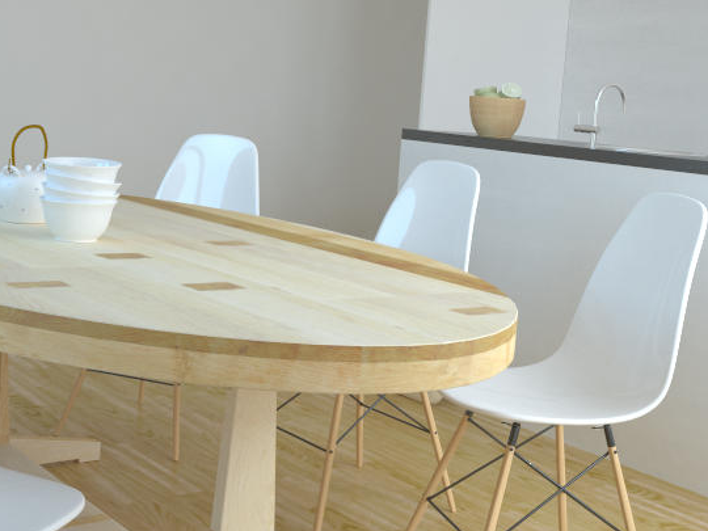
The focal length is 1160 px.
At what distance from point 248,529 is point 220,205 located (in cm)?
181

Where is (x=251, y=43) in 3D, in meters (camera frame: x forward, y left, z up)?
(6.46, 0.57, 1.24)

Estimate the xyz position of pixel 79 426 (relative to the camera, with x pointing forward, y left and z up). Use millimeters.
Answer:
(3562, 827, -484)

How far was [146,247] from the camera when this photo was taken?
2302 millimetres

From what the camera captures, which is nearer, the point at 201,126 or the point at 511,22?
the point at 511,22

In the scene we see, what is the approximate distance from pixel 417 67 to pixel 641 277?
489cm

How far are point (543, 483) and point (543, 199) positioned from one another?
0.95 meters

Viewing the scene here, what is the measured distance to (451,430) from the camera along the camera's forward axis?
3797mm

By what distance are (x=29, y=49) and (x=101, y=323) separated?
14.7 ft

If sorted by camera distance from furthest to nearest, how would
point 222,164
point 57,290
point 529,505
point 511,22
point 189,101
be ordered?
1. point 189,101
2. point 511,22
3. point 222,164
4. point 529,505
5. point 57,290

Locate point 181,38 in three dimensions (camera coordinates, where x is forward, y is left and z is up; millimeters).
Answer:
(6202, 923, 1216)

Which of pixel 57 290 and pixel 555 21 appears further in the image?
pixel 555 21

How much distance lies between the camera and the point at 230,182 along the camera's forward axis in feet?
12.1

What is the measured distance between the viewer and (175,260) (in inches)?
85.1

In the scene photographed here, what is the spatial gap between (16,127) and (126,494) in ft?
10.5

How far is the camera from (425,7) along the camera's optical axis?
7.17 metres

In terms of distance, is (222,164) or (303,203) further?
(303,203)

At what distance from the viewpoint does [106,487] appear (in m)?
3.06

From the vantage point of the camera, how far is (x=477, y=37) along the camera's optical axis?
5.67m

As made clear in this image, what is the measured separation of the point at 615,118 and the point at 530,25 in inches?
25.4

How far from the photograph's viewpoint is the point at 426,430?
9.92ft

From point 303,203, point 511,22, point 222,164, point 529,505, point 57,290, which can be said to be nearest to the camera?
point 57,290

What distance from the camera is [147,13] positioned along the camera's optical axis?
6062mm
